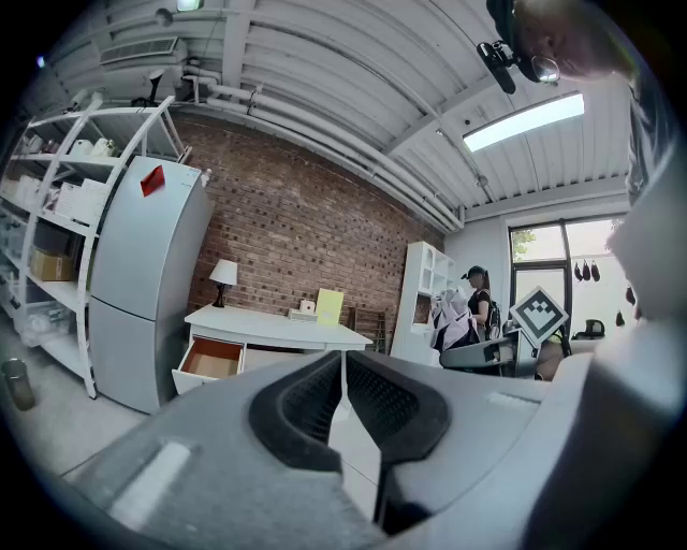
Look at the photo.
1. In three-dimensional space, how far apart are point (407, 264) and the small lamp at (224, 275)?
It's about 205.4 centimetres.
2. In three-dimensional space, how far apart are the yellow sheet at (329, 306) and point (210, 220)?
It's about 130.5 centimetres.
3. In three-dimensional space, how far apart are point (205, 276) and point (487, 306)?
It's about 281.4 centimetres.
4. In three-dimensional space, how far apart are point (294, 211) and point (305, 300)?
It's about 87.1 centimetres.
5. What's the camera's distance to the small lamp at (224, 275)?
It's 103.0 centimetres away.
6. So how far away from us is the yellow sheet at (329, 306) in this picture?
Roughly 150.2 centimetres from the viewpoint.
